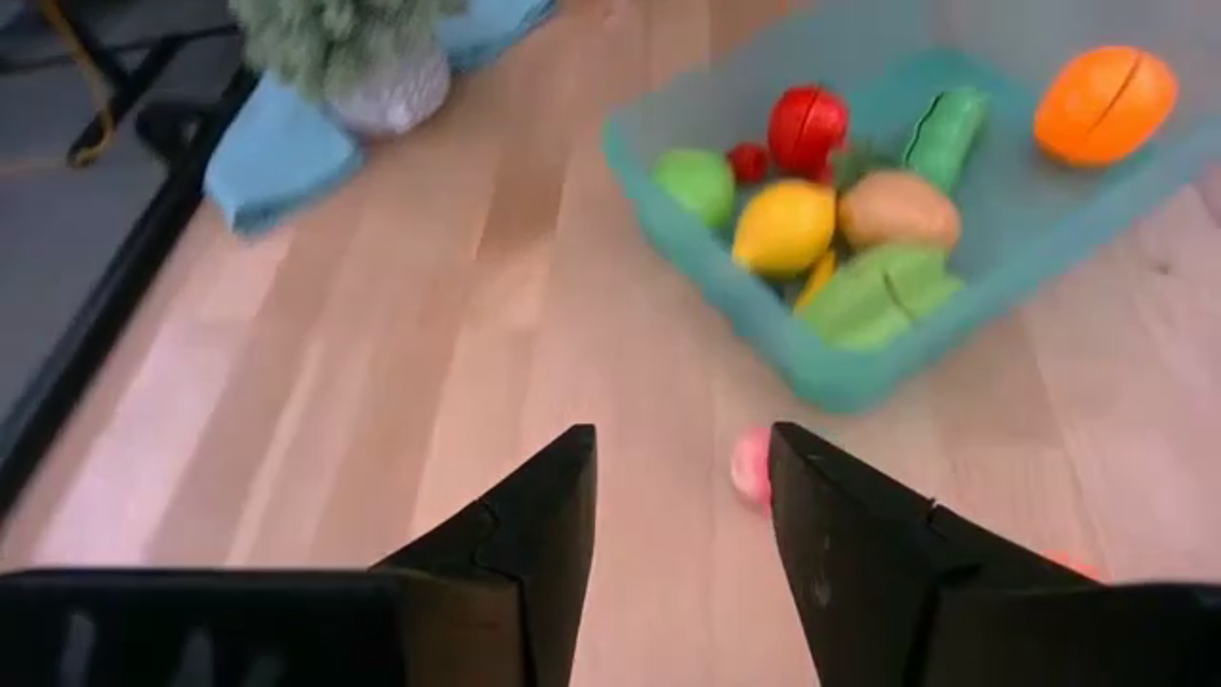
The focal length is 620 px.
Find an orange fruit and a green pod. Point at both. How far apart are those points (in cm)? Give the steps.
Orange fruit: pixel (1109, 102), depth ≈ 28.7 cm
Green pod: pixel (951, 123), depth ≈ 32.5 cm
Gap across the image ≈ 5.5 cm
Depth gap = 32.5 − 28.7 = 3.8 cm
Straight-line distance = √(gap across the image² + depth gap²) = √(5.5² + 3.8²) = 6.7 cm
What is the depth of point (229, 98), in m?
0.494
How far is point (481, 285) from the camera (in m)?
0.359
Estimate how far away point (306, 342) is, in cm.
35.9
